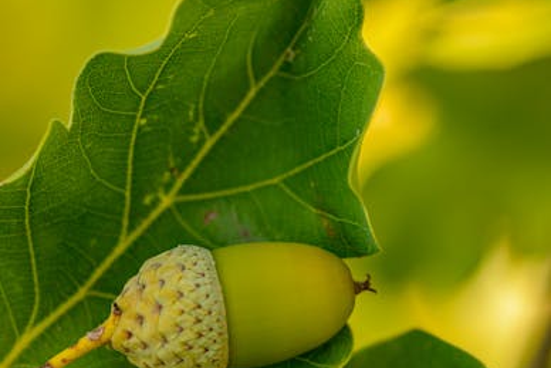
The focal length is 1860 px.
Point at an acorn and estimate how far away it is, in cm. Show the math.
Position in the image: (230, 307)
Edge pixels: (114, 330), (367, 284)
Apparent size = sqrt((367 - 114)**2 + (330 - 284)**2) = 257 px
Actual size ~ 2.7 cm
Depth = focal length * actual size / apparent size = 1860 * 2.7 / 257 = 19.5 cm
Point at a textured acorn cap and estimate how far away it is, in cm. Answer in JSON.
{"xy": [175, 317], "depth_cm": 19.6}
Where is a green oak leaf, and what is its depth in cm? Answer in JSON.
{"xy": [161, 191], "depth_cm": 21.3}
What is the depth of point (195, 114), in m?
0.209
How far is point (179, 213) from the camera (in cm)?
21.3
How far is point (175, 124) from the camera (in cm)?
20.8
